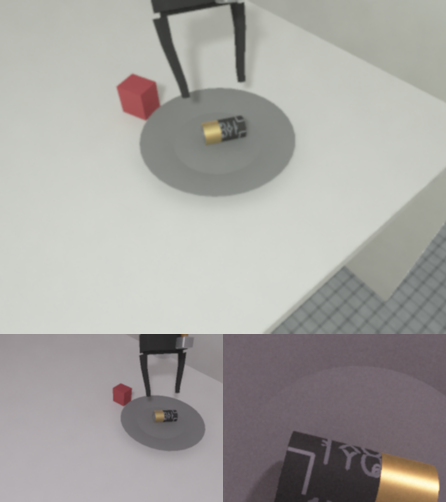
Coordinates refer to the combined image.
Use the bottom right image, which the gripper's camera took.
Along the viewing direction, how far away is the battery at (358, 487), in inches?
6.1 in
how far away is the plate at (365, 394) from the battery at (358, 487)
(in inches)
2.5 in
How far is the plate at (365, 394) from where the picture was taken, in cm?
20.5 cm
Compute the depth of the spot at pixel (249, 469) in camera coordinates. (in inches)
7.3 in
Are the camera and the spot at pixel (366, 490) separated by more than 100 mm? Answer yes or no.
yes
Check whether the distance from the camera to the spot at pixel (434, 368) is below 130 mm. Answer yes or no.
no
